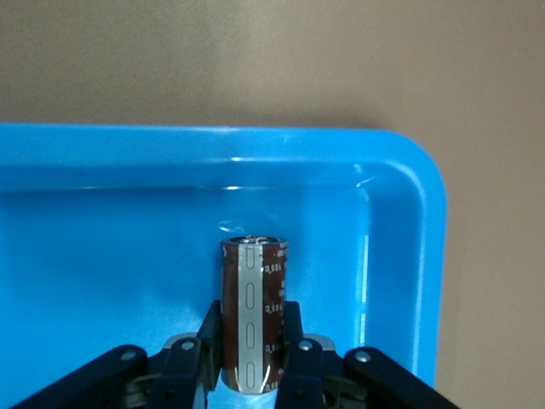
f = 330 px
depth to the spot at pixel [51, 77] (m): 0.133
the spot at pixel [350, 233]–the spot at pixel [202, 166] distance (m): 0.088
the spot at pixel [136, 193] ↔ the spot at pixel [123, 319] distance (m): 0.058
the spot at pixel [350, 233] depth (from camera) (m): 0.174
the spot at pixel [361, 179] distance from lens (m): 0.162
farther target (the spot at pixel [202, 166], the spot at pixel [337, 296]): spot at pixel [337, 296]
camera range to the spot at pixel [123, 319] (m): 0.150
